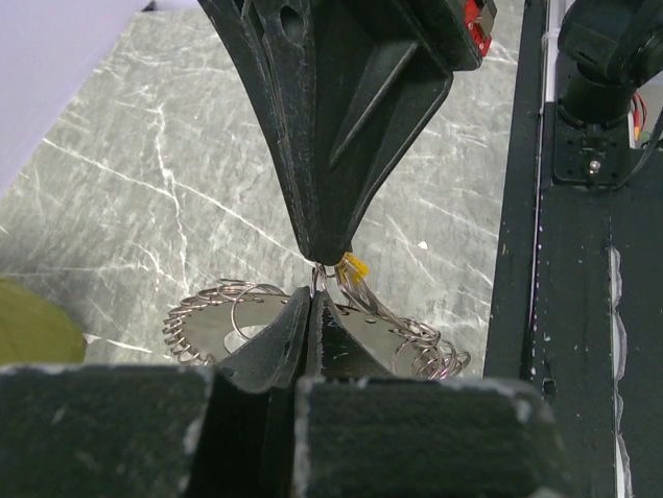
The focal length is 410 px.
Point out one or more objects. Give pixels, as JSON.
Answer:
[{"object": "rings", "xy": [208, 316]}]

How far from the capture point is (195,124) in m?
0.595

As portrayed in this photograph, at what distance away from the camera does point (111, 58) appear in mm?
732

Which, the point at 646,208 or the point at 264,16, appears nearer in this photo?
the point at 264,16

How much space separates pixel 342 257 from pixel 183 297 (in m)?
0.355

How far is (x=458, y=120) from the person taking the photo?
1.625ft

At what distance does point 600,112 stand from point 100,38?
2.631ft

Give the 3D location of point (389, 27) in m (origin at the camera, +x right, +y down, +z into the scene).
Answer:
(0.018, -0.067, 0.123)

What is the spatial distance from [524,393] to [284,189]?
115mm

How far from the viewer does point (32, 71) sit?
2.089 ft

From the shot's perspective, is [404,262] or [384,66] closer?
[384,66]

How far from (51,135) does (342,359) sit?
765mm

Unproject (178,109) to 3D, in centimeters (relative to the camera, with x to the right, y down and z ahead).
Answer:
(-23.4, -21.4, 62.1)

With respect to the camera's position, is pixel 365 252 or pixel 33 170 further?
pixel 33 170

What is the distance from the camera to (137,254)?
1.655 ft

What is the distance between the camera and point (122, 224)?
1.748 feet

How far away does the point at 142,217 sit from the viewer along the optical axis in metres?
0.531

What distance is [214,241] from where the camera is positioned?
19.18 inches
